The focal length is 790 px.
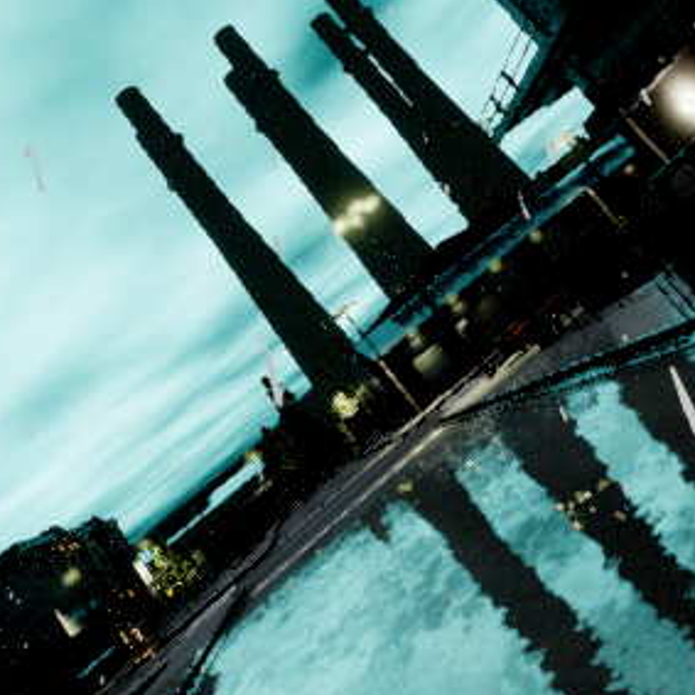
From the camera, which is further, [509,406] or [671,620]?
[509,406]

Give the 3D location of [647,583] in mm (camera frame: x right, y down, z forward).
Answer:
(2226, 1662, 6051)

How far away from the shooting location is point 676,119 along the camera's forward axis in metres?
26.4

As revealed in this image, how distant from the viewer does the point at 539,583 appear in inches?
313

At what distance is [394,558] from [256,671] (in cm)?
351

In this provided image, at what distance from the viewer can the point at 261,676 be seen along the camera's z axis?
1571cm

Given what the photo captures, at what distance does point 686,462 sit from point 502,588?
7.93 ft

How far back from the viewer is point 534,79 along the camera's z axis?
26296 mm

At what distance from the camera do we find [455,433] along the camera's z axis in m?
28.9

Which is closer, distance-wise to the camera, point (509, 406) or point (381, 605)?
point (381, 605)

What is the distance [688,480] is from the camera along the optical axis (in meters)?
7.11

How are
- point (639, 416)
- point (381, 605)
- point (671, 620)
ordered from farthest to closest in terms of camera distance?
point (381, 605) → point (639, 416) → point (671, 620)

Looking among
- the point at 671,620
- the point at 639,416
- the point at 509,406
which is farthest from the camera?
the point at 509,406

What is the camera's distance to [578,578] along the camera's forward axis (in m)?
7.24

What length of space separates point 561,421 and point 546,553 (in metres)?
6.36

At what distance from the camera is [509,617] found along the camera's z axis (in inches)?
307

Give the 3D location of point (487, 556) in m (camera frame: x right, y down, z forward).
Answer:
(1.80, 2.49, 10.38)

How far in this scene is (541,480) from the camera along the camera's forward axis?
1169 centimetres

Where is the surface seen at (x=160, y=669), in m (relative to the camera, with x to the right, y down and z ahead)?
(-6.88, 11.75, 33.55)

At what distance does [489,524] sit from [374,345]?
55.3 meters

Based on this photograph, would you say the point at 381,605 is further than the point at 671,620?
Yes

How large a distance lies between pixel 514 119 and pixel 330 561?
62.4ft

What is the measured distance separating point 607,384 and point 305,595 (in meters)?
10.4
